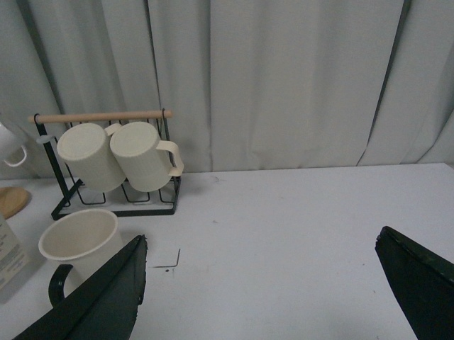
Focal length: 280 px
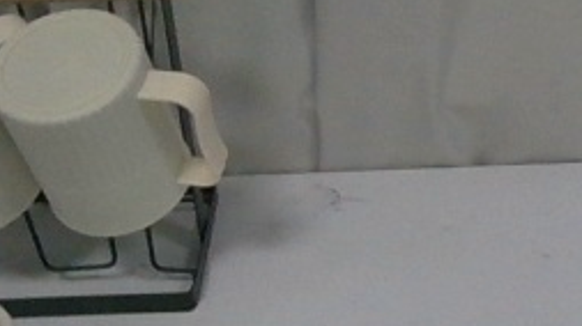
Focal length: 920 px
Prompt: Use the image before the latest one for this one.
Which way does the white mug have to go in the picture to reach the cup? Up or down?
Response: Up.

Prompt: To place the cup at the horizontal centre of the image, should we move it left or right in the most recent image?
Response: Right.

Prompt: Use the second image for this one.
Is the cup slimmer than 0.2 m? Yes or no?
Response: Yes.

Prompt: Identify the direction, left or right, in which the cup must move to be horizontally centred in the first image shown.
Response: Right.

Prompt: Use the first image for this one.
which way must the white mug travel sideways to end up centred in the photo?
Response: Right.

